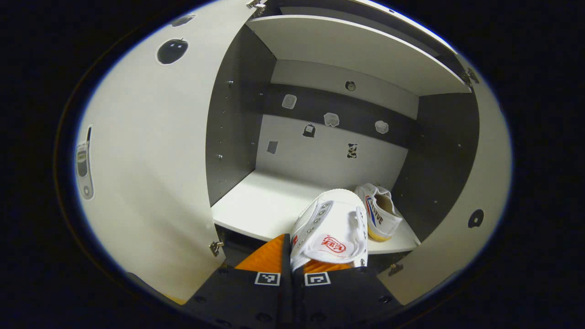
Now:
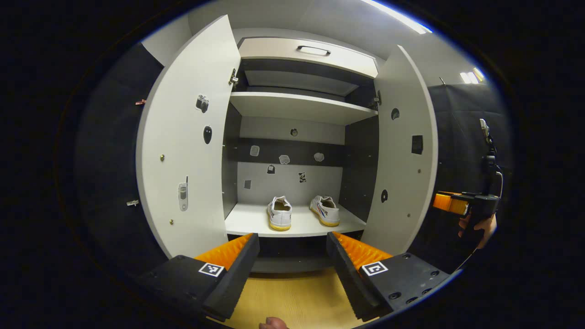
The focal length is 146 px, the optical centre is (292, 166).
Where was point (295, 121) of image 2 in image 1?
[353, 73]
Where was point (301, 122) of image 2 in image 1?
[362, 76]
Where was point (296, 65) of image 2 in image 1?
out of view
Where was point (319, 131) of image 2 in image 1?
[386, 92]
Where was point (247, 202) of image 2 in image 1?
[267, 172]
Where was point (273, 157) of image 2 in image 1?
[315, 114]
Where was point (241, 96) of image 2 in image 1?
[273, 19]
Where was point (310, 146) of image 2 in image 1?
[370, 109]
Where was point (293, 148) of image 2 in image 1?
[346, 107]
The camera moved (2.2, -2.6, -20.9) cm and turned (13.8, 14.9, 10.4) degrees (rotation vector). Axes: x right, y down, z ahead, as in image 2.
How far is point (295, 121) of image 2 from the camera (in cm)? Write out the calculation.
Same point in image 1: (353, 73)
Lens distortion: too large to triangulate
Depth ≈ 64.2 cm
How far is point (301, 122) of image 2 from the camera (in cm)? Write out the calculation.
Same point in image 1: (362, 76)
Lens distortion: too large to triangulate
Depth ≈ 64.8 cm
